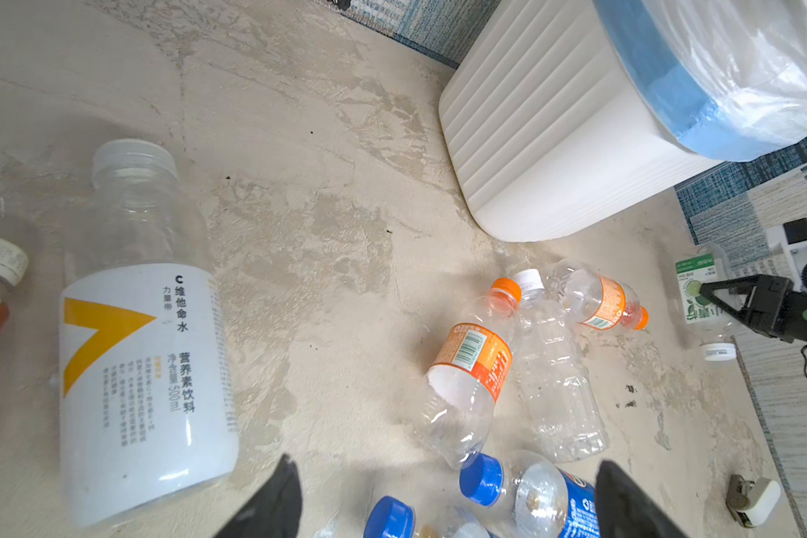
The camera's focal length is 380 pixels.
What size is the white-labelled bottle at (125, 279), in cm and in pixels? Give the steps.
True span ≈ 18.3 cm
Edges: (107, 143), (156, 498)
Apparent span = sqrt((156 - 107)^2 + (498 - 143)^2) = 358 px
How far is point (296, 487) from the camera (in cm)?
9.0
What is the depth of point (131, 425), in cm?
15.8
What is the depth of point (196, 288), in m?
0.199
